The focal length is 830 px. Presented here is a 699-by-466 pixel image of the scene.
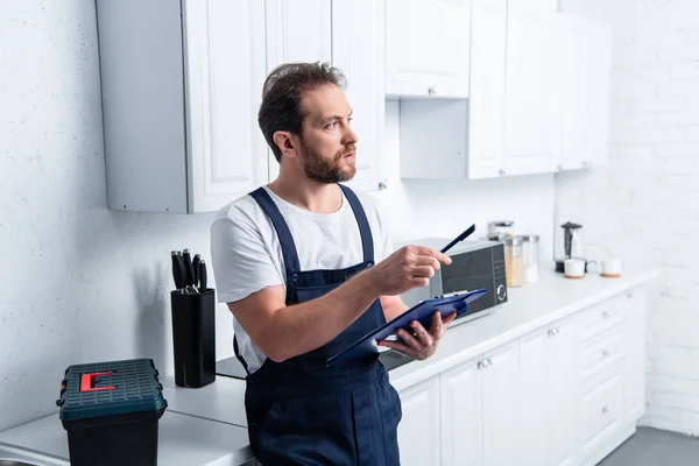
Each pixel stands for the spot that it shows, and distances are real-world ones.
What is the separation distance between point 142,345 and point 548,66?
7.53ft

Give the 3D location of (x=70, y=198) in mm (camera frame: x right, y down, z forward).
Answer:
(-745, -92, 2209)

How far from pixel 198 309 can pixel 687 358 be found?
9.62 feet

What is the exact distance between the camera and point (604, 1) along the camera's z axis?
4.37m

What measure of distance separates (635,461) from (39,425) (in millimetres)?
2870

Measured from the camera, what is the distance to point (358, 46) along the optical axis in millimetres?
2604

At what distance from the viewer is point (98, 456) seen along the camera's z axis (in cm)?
174

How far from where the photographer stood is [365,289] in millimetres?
1703

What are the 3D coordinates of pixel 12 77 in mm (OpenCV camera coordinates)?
(-839, -387, 2057)

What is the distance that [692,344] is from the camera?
4234mm

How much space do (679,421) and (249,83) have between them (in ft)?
10.5

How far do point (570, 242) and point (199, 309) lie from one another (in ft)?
7.99

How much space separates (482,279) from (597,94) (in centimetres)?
151

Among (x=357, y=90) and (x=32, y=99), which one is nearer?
(x=32, y=99)

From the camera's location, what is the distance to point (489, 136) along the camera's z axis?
3406 millimetres

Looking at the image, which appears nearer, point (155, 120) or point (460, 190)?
point (155, 120)

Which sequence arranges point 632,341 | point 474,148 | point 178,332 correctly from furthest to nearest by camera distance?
point 632,341 > point 474,148 > point 178,332

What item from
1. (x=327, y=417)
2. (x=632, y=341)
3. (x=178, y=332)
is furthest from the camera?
(x=632, y=341)

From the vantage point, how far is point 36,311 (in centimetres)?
214

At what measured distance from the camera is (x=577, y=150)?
4.04 meters

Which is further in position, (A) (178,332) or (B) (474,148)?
(B) (474,148)

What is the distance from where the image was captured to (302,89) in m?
1.94

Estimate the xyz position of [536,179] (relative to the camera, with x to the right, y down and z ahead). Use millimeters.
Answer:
(1000, -284, 4426)
